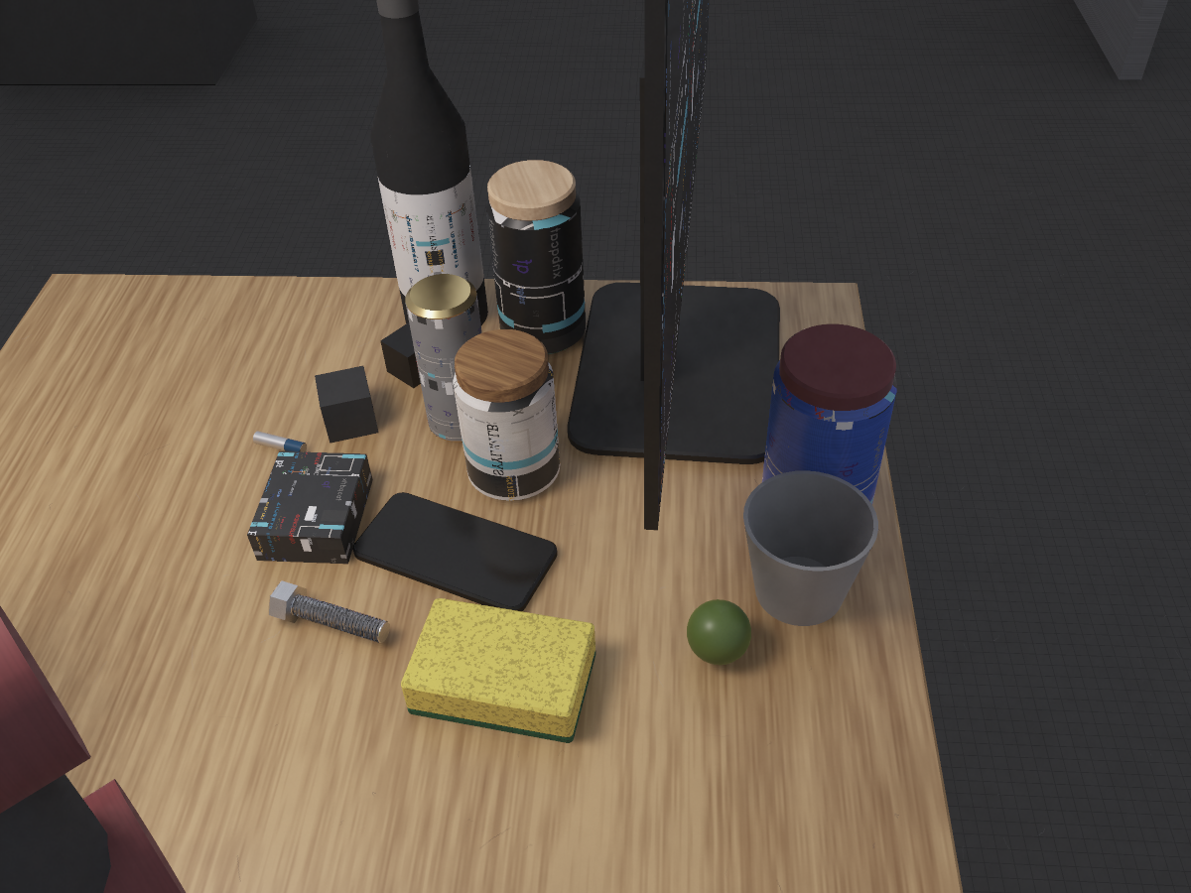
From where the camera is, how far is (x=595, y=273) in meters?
2.216

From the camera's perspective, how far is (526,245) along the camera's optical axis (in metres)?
0.892

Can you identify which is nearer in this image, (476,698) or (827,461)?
(476,698)

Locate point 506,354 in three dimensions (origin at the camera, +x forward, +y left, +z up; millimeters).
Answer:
(799, 63, 66)

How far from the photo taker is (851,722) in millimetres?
713

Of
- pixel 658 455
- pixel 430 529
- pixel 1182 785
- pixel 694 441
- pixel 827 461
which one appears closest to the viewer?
pixel 658 455

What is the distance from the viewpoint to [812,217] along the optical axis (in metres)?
2.330

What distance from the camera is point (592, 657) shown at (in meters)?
0.740

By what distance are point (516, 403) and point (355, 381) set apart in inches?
7.12

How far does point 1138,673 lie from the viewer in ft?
5.012

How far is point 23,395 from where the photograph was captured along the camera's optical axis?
96.3 centimetres

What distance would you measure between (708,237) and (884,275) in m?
0.363

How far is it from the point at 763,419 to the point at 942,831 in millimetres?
353

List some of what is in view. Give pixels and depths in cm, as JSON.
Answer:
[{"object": "can", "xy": [440, 341], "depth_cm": 82.7}, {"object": "block", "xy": [345, 404], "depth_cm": 88.7}]

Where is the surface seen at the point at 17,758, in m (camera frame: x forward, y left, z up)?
(0.371, 0.192, -0.103)

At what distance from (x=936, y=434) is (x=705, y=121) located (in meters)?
1.107

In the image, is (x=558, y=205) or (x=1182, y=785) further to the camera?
(x=1182, y=785)

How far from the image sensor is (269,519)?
2.661 feet
